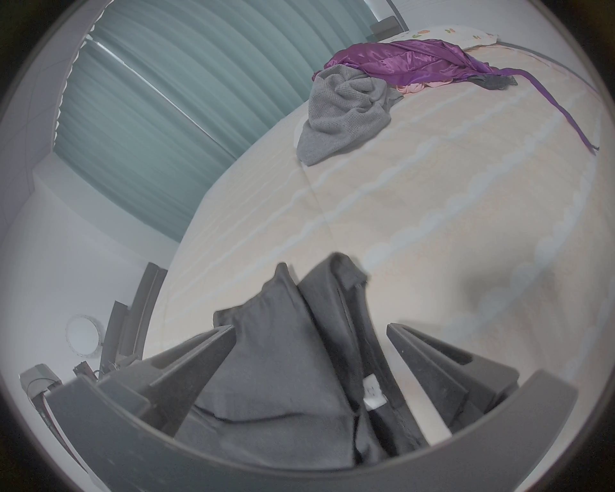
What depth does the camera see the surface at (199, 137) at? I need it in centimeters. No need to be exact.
roughly 118 cm

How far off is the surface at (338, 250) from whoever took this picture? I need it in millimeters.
roughly 160 mm

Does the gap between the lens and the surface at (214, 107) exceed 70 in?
no

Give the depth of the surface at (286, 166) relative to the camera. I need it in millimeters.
roughly 359 mm

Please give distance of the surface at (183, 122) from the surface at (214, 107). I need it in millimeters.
roughly 339 mm

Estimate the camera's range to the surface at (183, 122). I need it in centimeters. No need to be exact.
roughly 105 cm

